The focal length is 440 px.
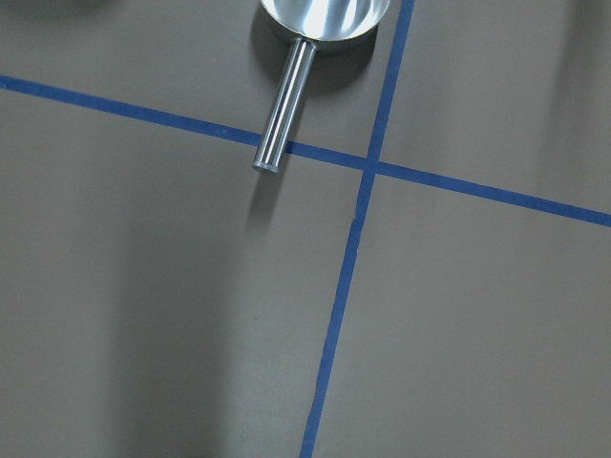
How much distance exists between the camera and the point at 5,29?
335 mm

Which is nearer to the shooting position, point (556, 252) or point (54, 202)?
point (54, 202)

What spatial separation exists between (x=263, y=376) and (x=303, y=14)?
0.279 metres

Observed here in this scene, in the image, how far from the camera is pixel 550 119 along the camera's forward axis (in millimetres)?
359

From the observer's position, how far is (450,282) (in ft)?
1.168

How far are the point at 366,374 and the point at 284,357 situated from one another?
0.067 metres

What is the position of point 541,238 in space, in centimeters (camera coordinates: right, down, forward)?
(19.2, 0.9, 36.0)

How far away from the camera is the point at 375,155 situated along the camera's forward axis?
0.351 metres

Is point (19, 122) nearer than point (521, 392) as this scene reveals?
Yes

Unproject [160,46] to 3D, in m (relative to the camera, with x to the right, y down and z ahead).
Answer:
(-0.113, -0.140, 0.341)

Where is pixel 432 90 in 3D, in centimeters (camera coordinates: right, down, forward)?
(10.1, -11.0, 35.3)

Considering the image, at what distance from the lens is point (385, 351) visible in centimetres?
35.4

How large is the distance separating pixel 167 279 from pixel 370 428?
0.201 meters

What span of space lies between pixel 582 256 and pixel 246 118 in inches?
11.61

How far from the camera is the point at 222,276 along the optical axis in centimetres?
34.6

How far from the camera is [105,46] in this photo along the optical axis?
339 mm

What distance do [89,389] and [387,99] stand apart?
0.325m

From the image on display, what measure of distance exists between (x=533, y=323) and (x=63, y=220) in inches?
15.03

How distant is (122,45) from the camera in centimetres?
34.0

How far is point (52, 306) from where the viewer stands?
0.339 metres
